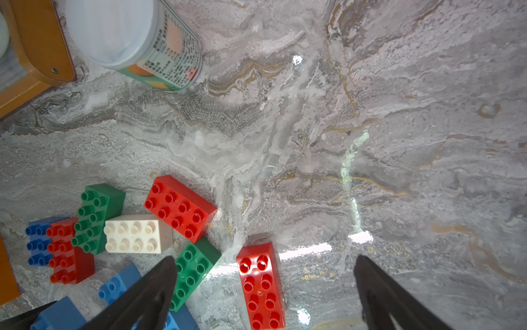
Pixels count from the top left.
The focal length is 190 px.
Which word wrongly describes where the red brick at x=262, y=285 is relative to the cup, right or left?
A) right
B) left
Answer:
B
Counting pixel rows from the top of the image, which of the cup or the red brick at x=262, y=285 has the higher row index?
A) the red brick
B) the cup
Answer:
A
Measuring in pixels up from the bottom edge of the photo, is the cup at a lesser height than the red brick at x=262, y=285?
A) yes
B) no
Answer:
B
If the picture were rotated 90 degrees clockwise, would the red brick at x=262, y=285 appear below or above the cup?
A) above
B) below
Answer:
B
